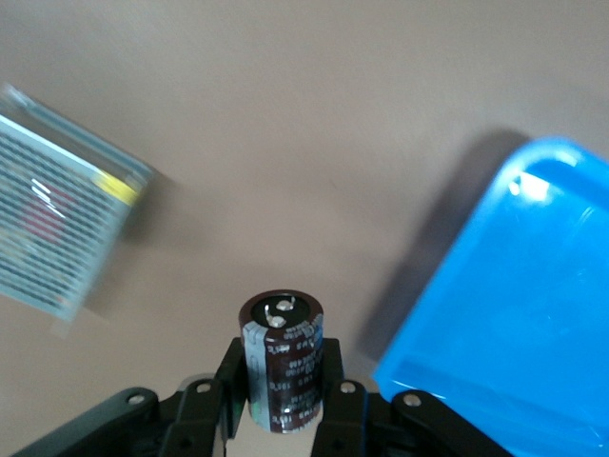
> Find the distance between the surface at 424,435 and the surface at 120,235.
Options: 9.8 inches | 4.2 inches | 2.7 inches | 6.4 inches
9.8 inches
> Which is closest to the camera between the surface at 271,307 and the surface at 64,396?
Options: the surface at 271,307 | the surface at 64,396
the surface at 271,307
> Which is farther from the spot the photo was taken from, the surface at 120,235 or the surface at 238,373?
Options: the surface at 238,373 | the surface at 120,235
the surface at 120,235
